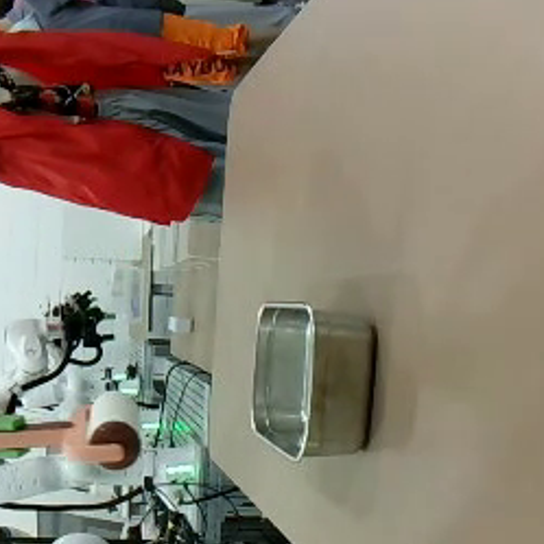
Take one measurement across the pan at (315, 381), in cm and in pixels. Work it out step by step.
Real size ~ 11.8 cm
Edge pixels: (308, 458), (319, 308)
Apparent size = sqrt((319 - 308)**2 + (458 - 308)**2) = 150 px
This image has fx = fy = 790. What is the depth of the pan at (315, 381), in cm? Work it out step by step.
Distance from the camera = focal length * real size / apparent size = 790 * 11.8 / 150 = 62.1 cm
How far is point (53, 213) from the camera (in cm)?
483.6
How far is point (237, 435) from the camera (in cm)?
107.2
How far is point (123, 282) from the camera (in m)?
4.816
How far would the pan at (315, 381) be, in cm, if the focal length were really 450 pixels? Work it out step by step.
Distance from the camera = focal length * real size / apparent size = 450 * 11.8 / 150 = 35.4 cm
